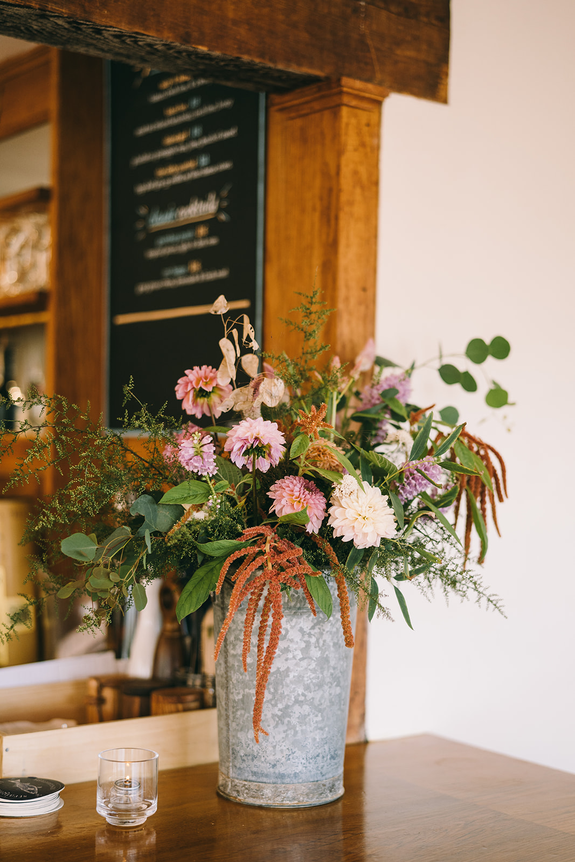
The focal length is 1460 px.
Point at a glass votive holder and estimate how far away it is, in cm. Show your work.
Location: (126, 785)
Endpoints: (124, 826), (129, 748)
Apparent size = √((129 − 124)² + (826 − 748)²) = 78 px
True size ≈ 7.4 cm
Depth = focal length × true size / apparent size = 1460 × 7.4 / 78 = 138.5 cm
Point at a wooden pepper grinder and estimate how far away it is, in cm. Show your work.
Location: (168, 633)
Endpoints: (166, 679), (171, 575)
Apparent size = √((171 − 166)² + (679 − 575)²) = 104 px
True size ≈ 12.1 cm
Depth = focal length × true size / apparent size = 1460 × 12.1 / 104 = 169.9 cm
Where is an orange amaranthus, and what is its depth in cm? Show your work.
Location: (271, 577)
Endpoints: (256, 741), (275, 532)
Apparent size = √((275 − 256)² + (741 − 532)²) = 210 px
True size ≈ 19.1 cm
Depth = focal length × true size / apparent size = 1460 × 19.1 / 210 = 132.8 cm
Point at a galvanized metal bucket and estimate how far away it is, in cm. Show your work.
Location: (286, 707)
Endpoints: (277, 807), (293, 591)
Apparent size = √((293 − 277)² + (807 − 591)²) = 217 px
True size ≈ 21.2 cm
Depth = focal length × true size / apparent size = 1460 × 21.2 / 217 = 142.6 cm
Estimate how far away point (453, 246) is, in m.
1.754
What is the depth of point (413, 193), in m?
1.715
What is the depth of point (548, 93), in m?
1.844
